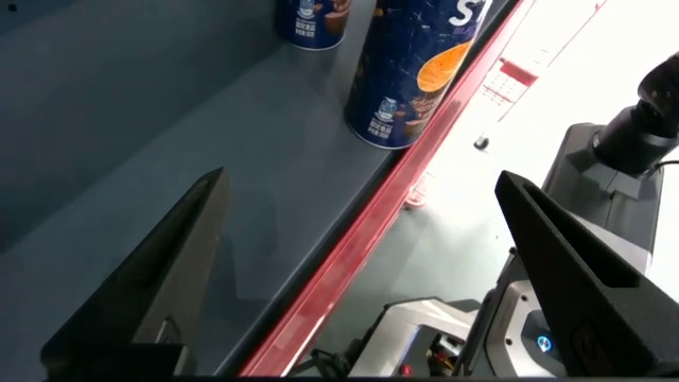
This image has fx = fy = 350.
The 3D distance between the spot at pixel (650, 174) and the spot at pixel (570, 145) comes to 11.5 centimetres.
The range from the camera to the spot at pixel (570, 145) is 55.3 centimetres.
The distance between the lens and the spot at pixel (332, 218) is 23.1 centimetres.
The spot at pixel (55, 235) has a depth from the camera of 20.2 centimetres.
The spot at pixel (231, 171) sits 23.8 centimetres from the camera.
